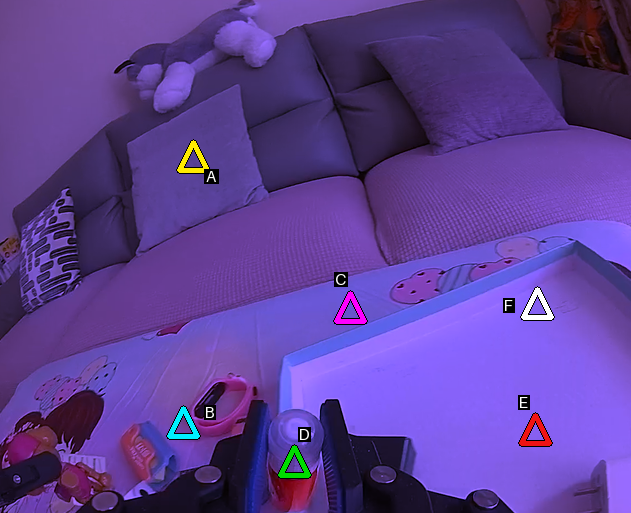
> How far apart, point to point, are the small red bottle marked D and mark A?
895 mm.
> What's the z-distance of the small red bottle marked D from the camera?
91 mm.
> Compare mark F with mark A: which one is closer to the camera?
Mark F.
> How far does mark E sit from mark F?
119 mm.
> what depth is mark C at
341 mm.
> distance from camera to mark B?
274 mm.
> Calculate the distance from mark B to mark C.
200 mm.
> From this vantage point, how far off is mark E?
159 mm.
